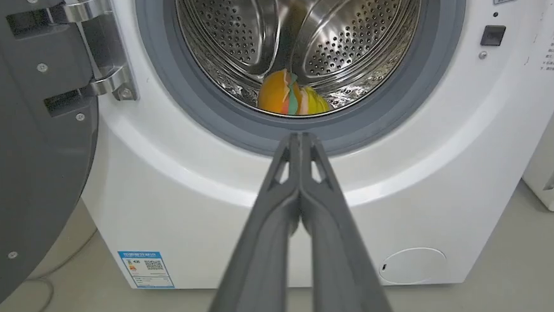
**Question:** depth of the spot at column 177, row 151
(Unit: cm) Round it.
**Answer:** About 43 centimeters

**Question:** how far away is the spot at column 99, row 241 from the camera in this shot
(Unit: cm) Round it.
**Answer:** About 74 centimeters

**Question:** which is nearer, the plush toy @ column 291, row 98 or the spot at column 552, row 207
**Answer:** The plush toy @ column 291, row 98

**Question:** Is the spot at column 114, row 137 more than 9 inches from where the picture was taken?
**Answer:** Yes

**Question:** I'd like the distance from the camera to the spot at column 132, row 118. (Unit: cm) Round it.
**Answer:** About 40 centimeters

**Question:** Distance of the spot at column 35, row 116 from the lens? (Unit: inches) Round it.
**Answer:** About 12 inches

